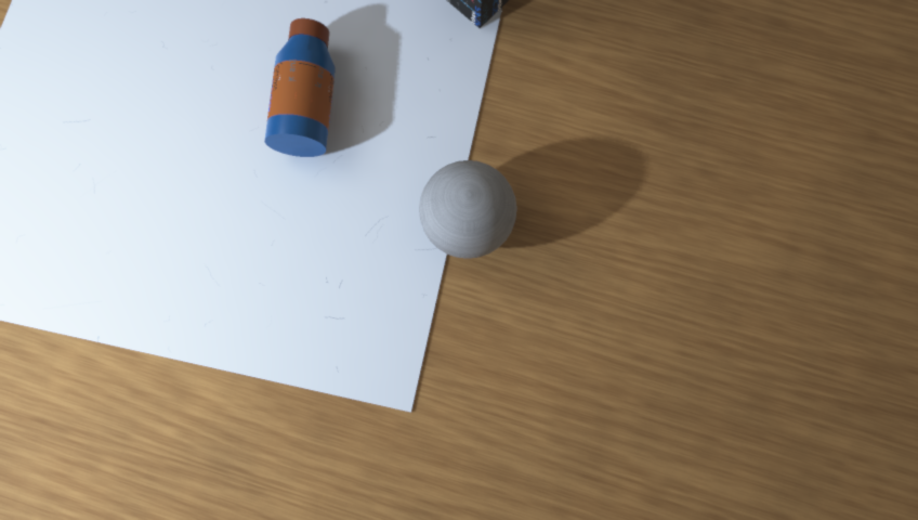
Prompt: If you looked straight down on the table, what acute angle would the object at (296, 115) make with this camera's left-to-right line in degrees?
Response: 86

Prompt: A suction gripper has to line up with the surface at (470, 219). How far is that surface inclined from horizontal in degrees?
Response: 27

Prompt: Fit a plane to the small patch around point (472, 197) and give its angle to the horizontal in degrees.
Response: 6

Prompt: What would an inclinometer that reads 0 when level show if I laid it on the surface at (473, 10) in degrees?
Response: 90

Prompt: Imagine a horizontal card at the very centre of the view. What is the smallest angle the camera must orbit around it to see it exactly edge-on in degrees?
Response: 78

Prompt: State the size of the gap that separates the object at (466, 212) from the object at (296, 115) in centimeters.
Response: 8

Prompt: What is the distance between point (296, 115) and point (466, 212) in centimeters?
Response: 15

